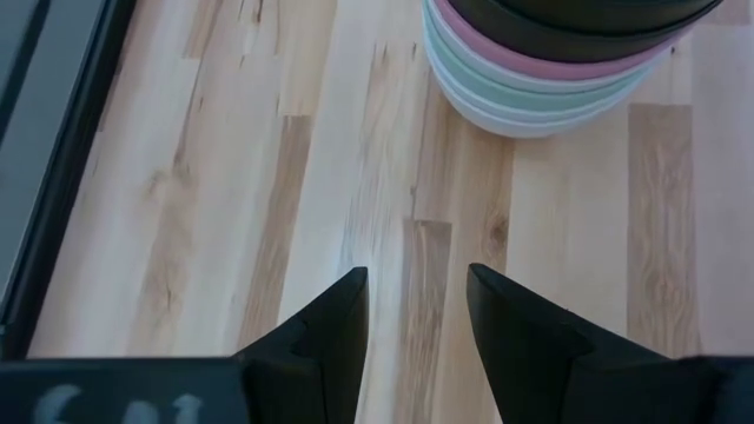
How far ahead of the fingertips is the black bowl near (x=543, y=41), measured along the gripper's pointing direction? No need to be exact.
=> 9 centimetres in the pointing direction.
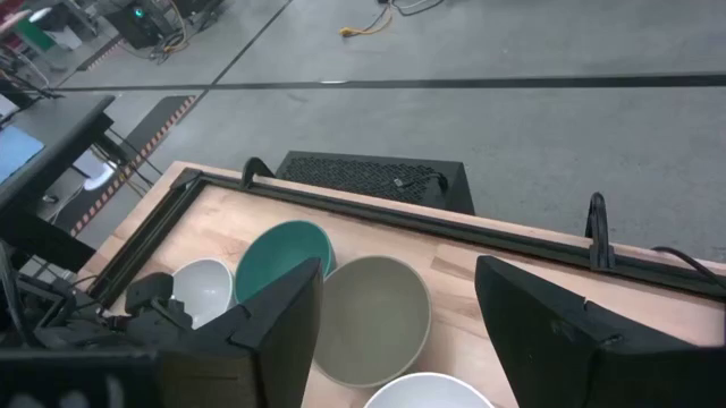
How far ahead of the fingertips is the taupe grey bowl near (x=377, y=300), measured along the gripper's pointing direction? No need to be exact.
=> 29 centimetres in the pointing direction.
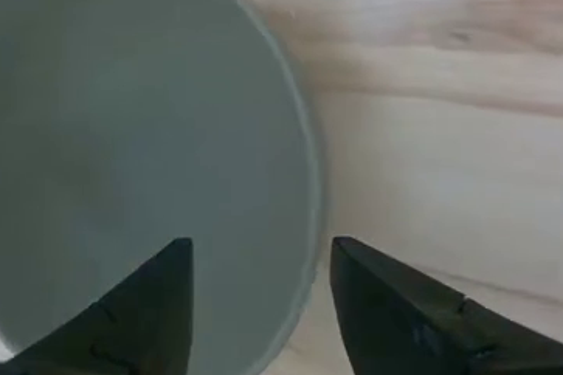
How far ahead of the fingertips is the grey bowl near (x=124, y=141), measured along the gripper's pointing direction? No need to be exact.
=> 10 centimetres in the pointing direction.
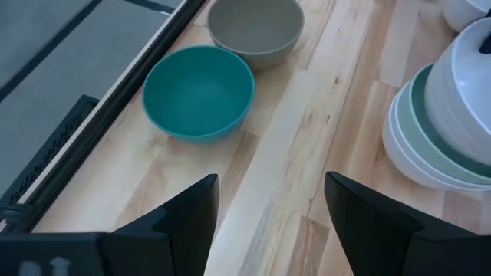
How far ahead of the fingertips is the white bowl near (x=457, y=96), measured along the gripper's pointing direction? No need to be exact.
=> 12 centimetres in the pointing direction.
